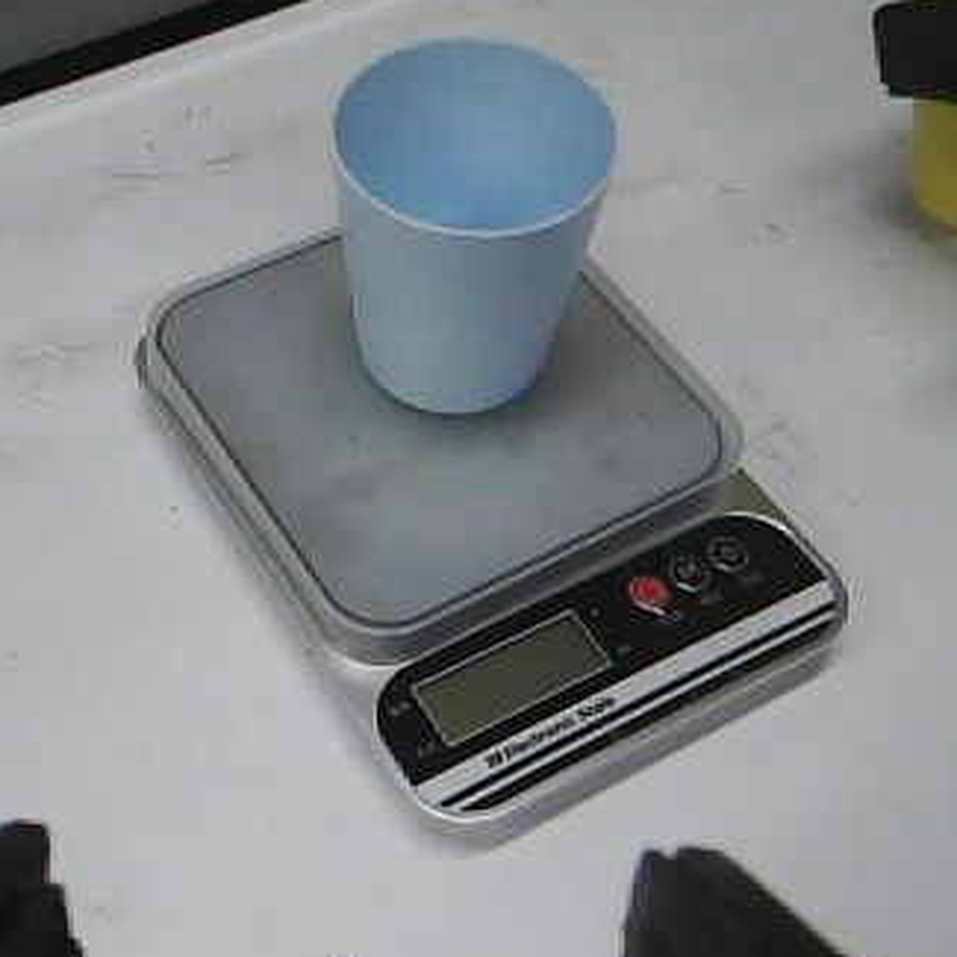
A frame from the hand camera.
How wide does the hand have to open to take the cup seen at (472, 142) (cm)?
6.4
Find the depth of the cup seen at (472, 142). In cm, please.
41.2
